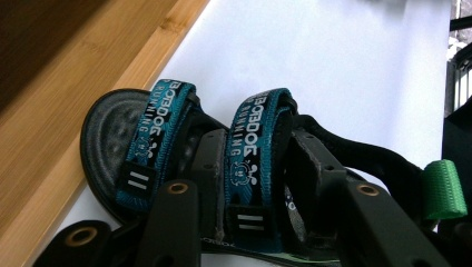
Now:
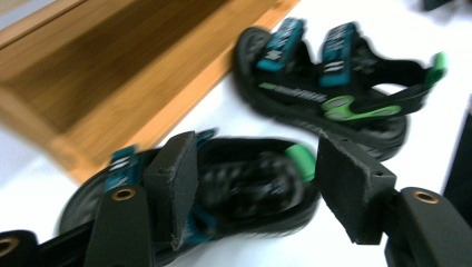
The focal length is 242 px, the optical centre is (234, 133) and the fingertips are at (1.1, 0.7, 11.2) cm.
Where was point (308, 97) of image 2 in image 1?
[221, 244]
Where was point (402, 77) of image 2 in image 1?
[375, 163]
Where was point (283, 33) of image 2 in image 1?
[152, 127]
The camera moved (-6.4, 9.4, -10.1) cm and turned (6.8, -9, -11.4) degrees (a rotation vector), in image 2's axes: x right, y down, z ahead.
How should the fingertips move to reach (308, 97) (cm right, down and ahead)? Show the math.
Same point in image 1: (221, 244)
Lens distortion: small
Corrected for the turn = (221, 244) rotated by (-6.8, 9, 11.4) degrees = (233, 279)
Shift in y = 279 - 97 = 182 px
Pixels from centre = 279 - 133 = 146 px
Depth = (focal length × move down - pixels from centre × move ahead) / shift = (242 × 9.4 - 146 × (-10.1)) / 182 = (2274.8 - (-1474.6)) / 182 = 3749.4 / 182 = 20.6 cm
Right of the camera = (x - centre x) × depth / focal length = (308 - 234) × 20.6 / 242 = 6.3 cm
Down from the camera = (y - centre y) × depth / focal length = (97 - 133) × 20.6 / 242 = -3.1 cm
From the fingertips = (right, down, depth) - fingertips = (6.3, -3.1, 20.6) - (1.1, 0.7, 11.2) = (5.2, -3.8, 9.4) cm
Is that point where the fingertips would close? no
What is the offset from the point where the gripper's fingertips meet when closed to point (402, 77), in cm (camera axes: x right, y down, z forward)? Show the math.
Same point in image 1: (375, 163)
Lens distortion: small
Corrected for the turn = (375, 163) rotated by (-6.8, 9, 11.4) degrees = (423, 234)
Shift in y = 234 - 77 = 157 px
Pixels from centre = 234 - 133 = 101 px
Depth = (focal length × move down - pixels from centre × move ahead) / shift = (242 × 9.4 - 101 × (-10.1)) / 157 = (2274.8 - (-1020.1)) / 157 = 3294.9 / 157 = 21.0 cm
Right of the camera = (x - centre x) × depth / focal length = (402 - 234) × 21.0 / 242 = 14.6 cm
Down from the camera = (y - centre y) × depth / focal length = (77 - 133) × 21.0 / 242 = -4.9 cm
From the fingertips = (right, down, depth) - fingertips = (14.6, -4.9, 21.0) - (1.1, 0.7, 11.2) = (13.5, -5.6, 9.8) cm
Is that point where the fingertips would close? no
